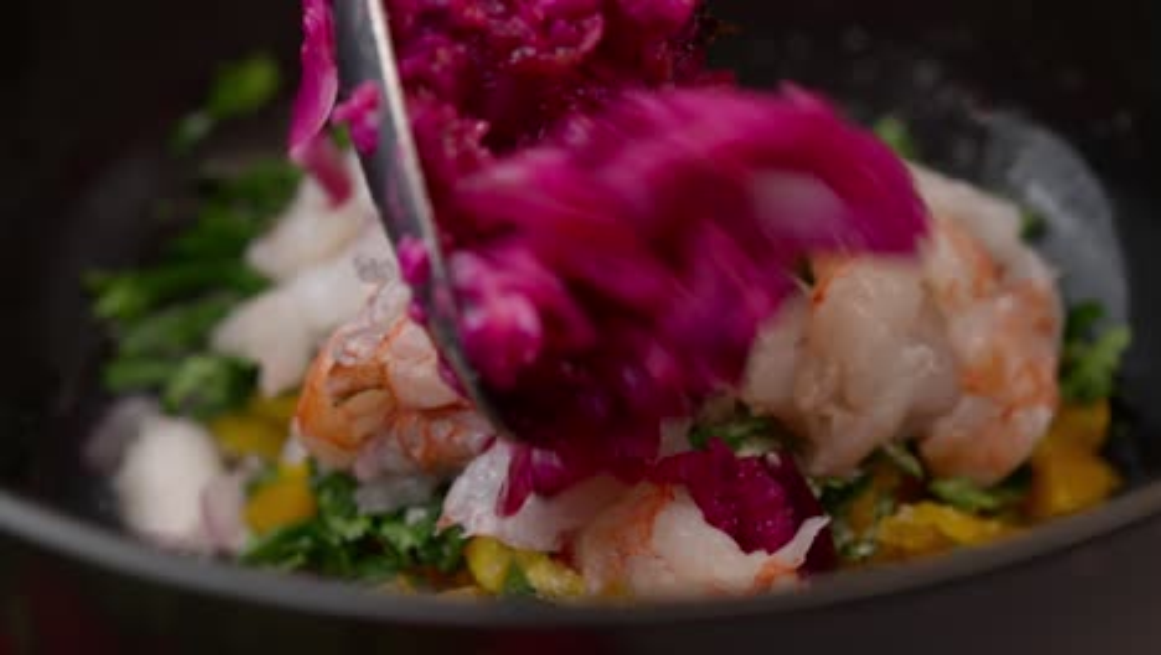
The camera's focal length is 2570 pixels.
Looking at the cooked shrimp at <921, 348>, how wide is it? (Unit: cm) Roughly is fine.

4 cm

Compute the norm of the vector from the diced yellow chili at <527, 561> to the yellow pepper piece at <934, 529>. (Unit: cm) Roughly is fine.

7 cm

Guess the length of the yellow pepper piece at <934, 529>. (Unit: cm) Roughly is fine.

2 cm

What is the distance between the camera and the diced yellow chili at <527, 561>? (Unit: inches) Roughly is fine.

14 in

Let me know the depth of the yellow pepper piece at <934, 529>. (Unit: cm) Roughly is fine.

39 cm

